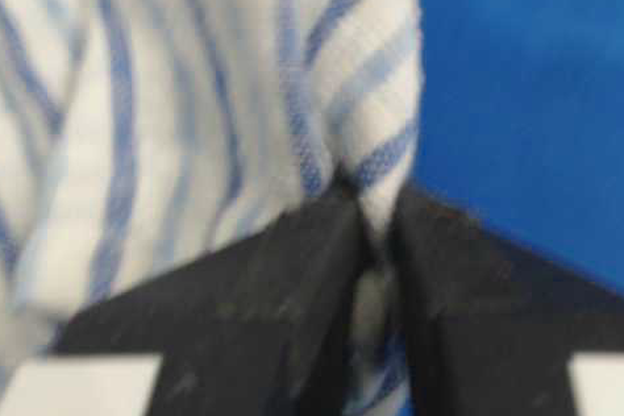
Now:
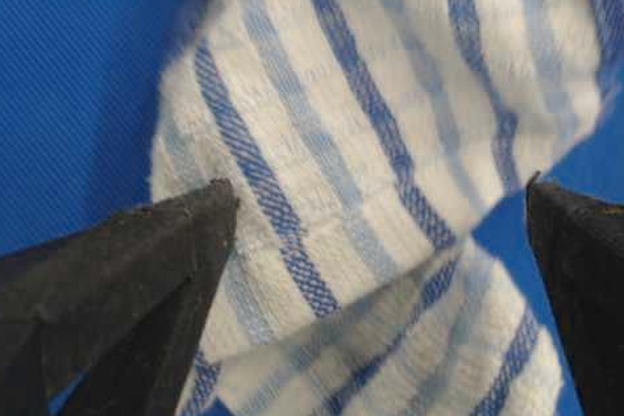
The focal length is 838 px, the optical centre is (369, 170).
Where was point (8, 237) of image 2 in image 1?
out of view
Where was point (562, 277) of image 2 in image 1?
on the gripper
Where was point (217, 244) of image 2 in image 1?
on the gripper
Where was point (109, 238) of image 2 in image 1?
on the gripper
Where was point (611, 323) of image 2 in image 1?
on the gripper
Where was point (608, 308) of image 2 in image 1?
on the gripper
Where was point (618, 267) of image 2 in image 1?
on the gripper
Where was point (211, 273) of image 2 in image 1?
on the gripper
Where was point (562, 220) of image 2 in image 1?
on the gripper
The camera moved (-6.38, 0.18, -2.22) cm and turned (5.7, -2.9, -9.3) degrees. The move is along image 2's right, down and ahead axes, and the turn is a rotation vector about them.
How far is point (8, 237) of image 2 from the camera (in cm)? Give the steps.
Same point in image 1: out of view, so can't triangulate
Depth by eye ≈ 19.9 cm
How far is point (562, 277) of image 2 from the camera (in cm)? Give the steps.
Same point in image 1: it moves with the camera, so can't triangulate
Depth by eye ≈ 14.4 cm
